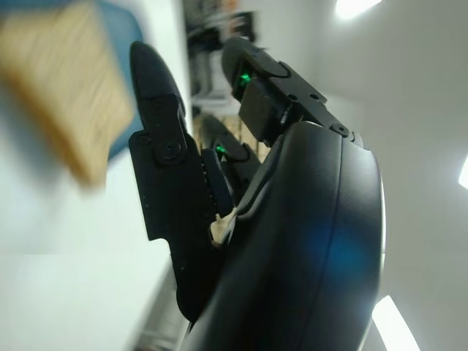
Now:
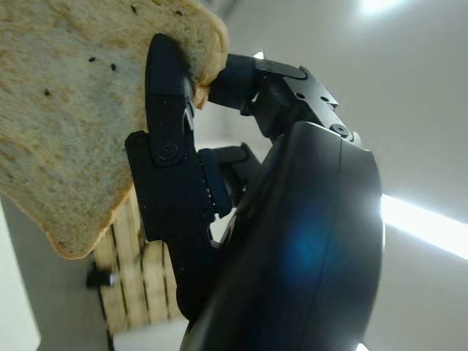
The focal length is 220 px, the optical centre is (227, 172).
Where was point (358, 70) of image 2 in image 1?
out of view
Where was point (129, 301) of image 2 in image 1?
hidden
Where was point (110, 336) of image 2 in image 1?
hidden
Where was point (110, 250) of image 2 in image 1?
hidden
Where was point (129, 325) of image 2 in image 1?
hidden
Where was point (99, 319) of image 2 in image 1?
hidden
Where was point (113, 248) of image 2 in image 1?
hidden
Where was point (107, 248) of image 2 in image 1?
hidden
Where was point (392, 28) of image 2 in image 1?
out of view
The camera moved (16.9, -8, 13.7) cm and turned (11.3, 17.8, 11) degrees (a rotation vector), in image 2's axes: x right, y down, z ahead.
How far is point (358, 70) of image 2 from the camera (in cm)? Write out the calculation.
In image 1: out of view, so can't triangulate
Depth ≈ 173.6 cm
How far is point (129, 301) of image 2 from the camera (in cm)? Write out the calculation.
In image 1: hidden, so can't triangulate
Depth ≈ 296.7 cm
